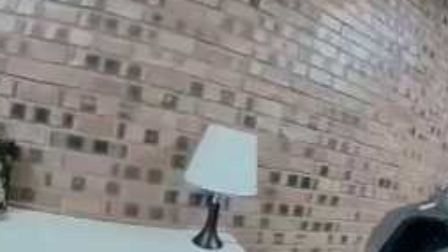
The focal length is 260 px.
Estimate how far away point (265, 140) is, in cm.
94.1
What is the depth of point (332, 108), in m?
1.048
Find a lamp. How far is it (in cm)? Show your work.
Pixel: (224, 163)
Opposite edges: (196, 187), (256, 187)
Apparent size = 256 - 196 = 60 px
True size ≈ 17.4 cm
Depth = focal length × true size / apparent size = 260 × 17.4 / 60 = 75.4 cm
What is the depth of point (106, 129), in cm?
71.7
